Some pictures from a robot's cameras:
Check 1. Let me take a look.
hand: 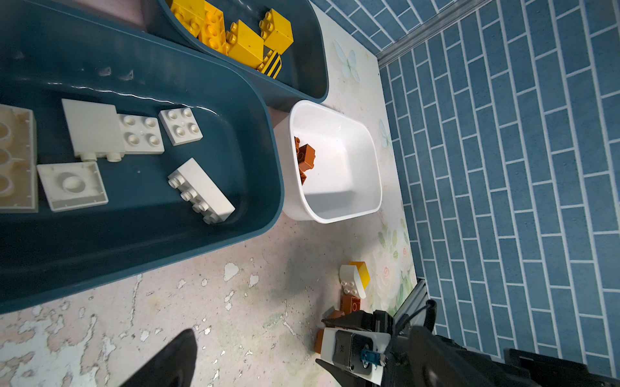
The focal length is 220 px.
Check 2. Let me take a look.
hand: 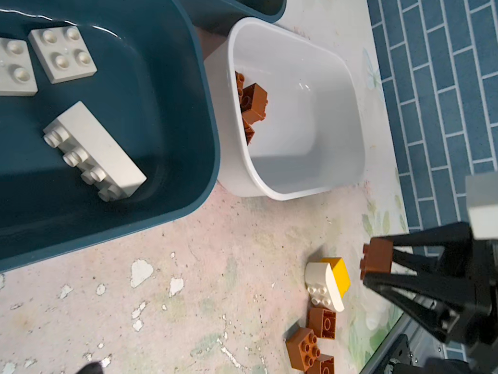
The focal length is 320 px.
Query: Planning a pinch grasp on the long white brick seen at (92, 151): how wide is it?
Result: Approx. 3.3 centimetres
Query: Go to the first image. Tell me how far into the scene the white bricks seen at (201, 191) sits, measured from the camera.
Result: Approx. 21.5 centimetres
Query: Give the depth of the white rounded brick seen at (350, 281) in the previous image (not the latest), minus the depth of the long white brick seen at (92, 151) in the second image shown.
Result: 18.8 centimetres
